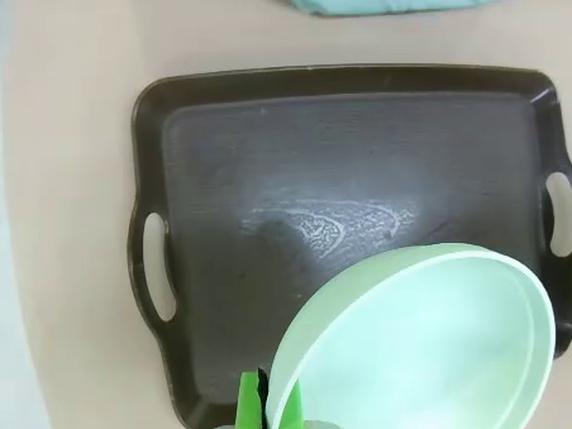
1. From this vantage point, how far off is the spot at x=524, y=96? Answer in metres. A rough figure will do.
That's 0.41 m.
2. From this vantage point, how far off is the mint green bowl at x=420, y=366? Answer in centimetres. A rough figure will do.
Looks like 17 cm.
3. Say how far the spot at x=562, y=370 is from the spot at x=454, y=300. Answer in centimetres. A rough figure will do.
Estimated: 39 cm.
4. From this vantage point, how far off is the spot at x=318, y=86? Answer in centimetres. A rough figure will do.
37 cm from the camera.
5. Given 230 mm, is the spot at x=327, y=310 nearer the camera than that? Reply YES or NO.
YES
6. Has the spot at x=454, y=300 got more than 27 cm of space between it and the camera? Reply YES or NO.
NO
